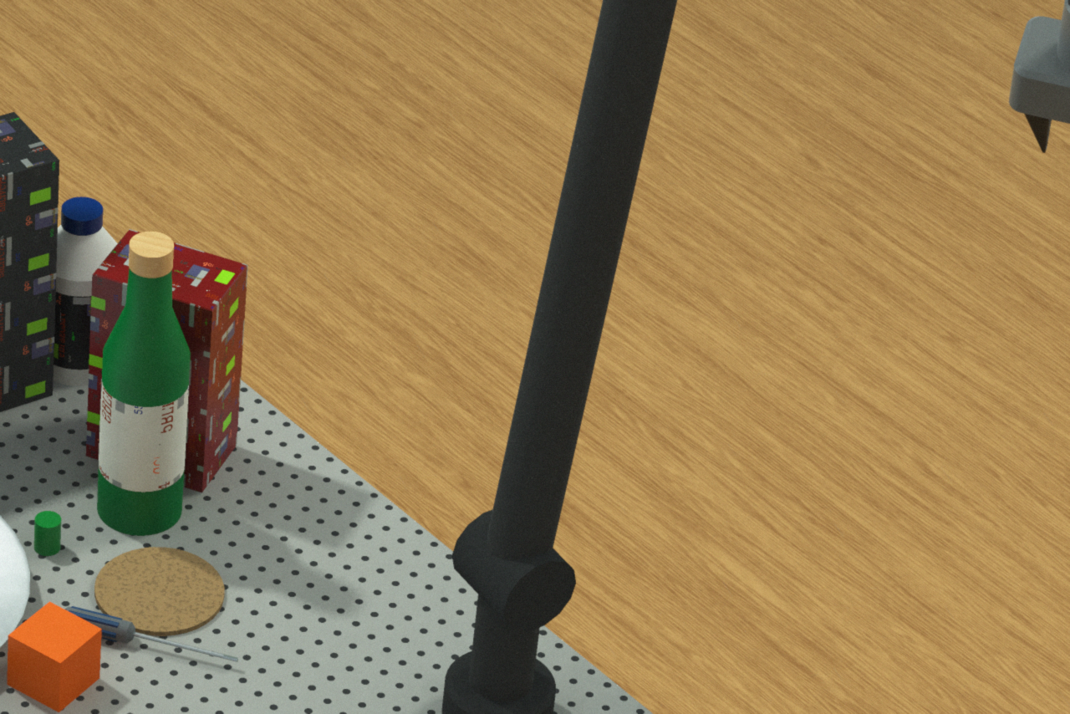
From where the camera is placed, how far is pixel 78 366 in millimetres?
3115

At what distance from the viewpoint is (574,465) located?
4.509 meters

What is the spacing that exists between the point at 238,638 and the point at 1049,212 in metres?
2.218

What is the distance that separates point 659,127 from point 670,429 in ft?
1.873

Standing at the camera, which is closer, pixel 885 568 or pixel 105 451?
pixel 105 451

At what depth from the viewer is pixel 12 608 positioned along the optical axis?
2.895 metres

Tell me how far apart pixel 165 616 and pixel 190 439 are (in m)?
0.149

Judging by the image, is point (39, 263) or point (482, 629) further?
point (39, 263)

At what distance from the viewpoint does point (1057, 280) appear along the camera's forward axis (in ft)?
15.925

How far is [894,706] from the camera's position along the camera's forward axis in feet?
13.947

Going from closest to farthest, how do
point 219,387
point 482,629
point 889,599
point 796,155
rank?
point 482,629 < point 219,387 < point 889,599 < point 796,155

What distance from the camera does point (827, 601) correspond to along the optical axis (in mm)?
4370

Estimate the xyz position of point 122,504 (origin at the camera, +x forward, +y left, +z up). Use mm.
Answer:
(2984, 288, -103)

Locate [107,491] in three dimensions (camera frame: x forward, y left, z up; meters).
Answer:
(2.986, 0.298, -0.094)

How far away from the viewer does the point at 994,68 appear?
204.41 inches

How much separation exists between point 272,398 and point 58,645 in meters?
1.724

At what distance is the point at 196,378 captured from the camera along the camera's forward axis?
298.2cm
